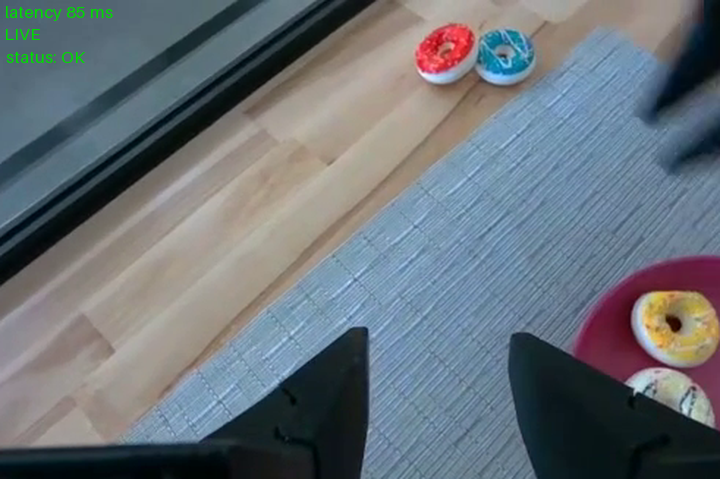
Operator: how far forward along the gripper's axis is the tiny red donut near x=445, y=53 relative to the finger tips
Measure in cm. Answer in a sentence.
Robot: The axial distance from the jaws to the tiny red donut near x=445, y=53 is 30cm.
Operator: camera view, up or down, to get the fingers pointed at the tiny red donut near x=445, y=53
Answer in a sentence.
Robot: To face the tiny red donut near x=445, y=53 head-on, the arm should shift in its camera frame up.
